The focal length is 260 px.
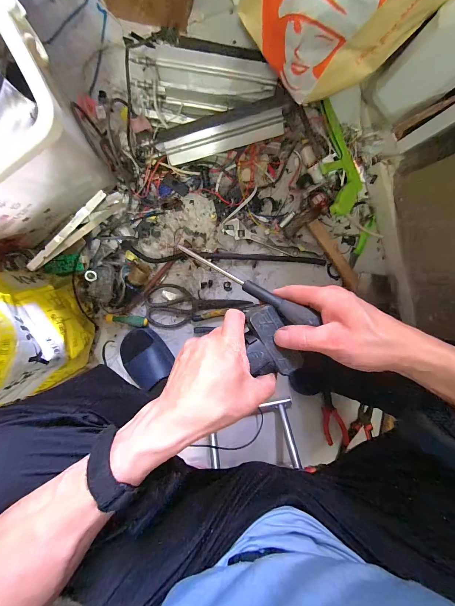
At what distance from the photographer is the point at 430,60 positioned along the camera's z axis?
0.41 metres

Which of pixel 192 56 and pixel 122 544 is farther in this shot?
pixel 192 56

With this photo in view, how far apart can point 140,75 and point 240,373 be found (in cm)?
70.3

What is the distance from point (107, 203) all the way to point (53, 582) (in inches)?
23.85

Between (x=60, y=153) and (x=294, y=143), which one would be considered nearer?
(x=60, y=153)

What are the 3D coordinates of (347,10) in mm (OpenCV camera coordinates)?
(169, -414, 373)

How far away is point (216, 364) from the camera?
251 millimetres

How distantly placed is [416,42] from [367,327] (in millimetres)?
508

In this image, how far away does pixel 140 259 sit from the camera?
636mm

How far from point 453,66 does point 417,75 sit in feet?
0.18

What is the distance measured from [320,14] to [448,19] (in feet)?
0.58

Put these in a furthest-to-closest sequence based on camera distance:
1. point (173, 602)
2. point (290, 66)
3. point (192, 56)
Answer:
point (192, 56) > point (290, 66) > point (173, 602)

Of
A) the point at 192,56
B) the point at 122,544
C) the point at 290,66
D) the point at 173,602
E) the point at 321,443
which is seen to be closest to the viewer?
the point at 173,602

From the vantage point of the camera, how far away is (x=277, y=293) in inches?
11.61

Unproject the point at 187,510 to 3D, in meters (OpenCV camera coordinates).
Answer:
(-0.053, 0.280, 0.355)

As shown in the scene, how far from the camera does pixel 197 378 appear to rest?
24.4cm

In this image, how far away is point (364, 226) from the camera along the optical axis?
2.127ft

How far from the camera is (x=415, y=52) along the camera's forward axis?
16.84 inches

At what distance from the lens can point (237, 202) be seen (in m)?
0.63

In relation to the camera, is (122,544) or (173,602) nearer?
(173,602)

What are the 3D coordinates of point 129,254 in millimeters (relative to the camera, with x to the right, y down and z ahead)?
(-237, -118, 635)

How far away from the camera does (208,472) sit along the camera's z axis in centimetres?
38.5

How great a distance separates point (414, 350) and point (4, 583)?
14.37 inches
